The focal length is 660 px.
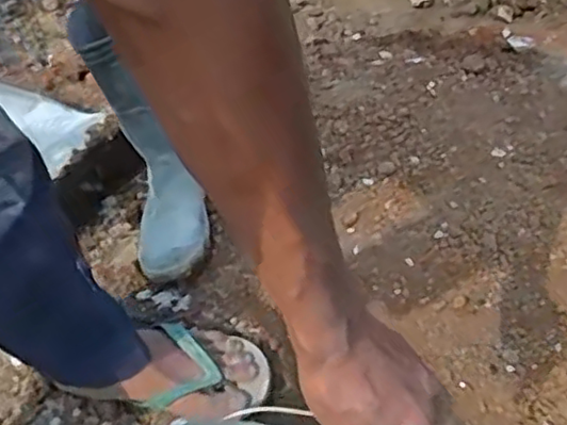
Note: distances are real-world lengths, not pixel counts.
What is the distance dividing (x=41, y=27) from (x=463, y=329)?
1304 millimetres

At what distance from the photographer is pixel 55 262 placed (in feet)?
2.327

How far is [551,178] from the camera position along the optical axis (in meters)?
1.010

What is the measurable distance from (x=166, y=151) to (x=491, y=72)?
0.665 m

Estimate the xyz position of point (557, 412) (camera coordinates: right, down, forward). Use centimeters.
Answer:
(34.3, 25.2, 79.2)

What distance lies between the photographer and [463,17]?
1780mm

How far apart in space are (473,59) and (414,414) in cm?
98.0

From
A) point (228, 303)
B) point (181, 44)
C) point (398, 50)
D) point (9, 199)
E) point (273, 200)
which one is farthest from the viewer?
point (398, 50)

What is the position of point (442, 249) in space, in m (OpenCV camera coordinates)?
(0.232, 0.055, 0.943)

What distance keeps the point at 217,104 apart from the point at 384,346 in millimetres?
196

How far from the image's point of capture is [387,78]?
124.3cm

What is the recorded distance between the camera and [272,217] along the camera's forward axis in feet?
1.129

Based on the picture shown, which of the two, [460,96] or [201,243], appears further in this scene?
[460,96]

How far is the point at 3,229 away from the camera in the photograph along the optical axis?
2.029ft

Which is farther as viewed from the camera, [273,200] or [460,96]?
[460,96]

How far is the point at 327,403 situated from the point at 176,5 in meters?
0.248

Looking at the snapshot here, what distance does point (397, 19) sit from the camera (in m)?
1.773

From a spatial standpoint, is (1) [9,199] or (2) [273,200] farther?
(1) [9,199]

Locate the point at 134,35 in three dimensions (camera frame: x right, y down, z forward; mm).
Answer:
(-64, -78, 301)

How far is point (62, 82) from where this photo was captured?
1.282 metres

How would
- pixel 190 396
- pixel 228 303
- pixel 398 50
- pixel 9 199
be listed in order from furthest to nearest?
1. pixel 398 50
2. pixel 228 303
3. pixel 190 396
4. pixel 9 199

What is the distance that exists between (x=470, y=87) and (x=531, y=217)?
1.077 feet

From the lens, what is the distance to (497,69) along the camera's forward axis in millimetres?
1244
